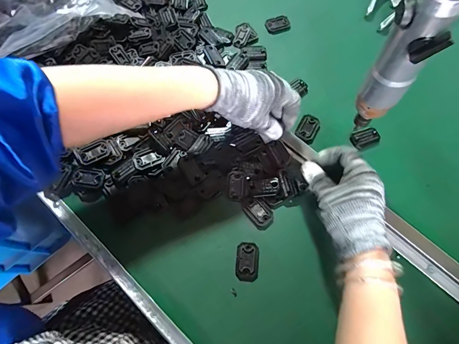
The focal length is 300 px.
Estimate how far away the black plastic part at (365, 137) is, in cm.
43.5
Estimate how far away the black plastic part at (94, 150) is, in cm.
40.4
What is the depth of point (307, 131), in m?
0.436
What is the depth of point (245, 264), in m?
0.369
